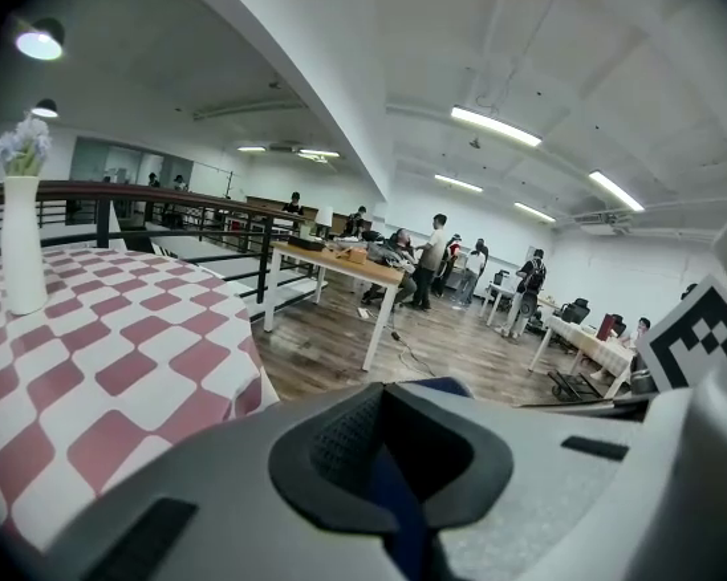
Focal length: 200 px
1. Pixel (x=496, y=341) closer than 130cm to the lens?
No
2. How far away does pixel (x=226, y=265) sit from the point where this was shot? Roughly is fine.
195cm
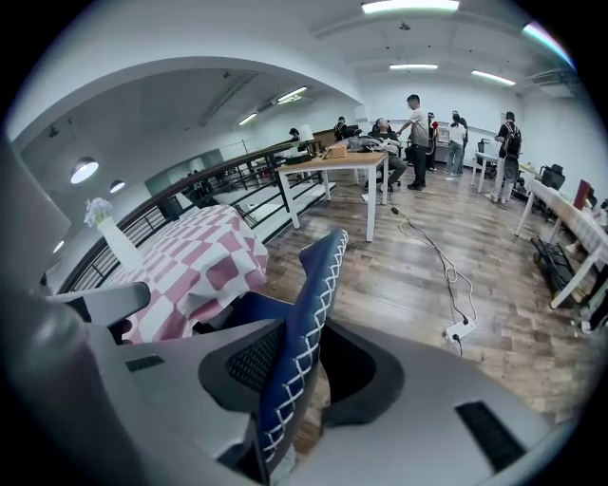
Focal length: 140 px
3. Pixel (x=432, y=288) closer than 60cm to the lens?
No
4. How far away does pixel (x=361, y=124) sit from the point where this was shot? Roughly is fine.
385cm
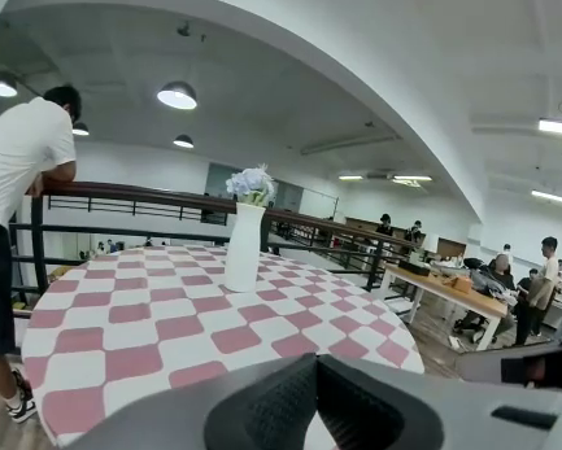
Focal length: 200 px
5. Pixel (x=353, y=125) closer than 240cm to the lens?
No
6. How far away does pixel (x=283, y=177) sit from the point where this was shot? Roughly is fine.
674cm
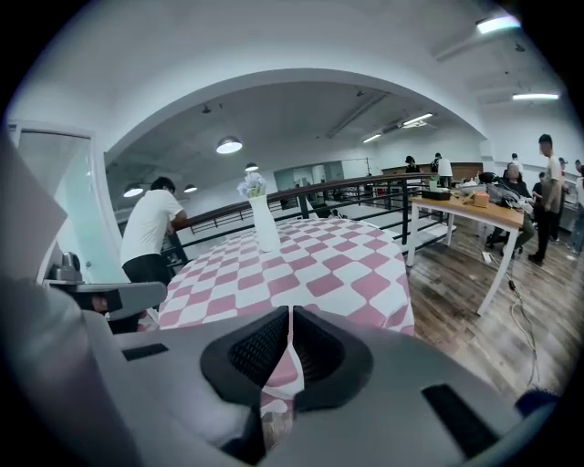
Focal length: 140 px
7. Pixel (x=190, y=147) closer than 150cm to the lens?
No
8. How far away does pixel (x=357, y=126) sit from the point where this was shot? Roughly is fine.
437cm
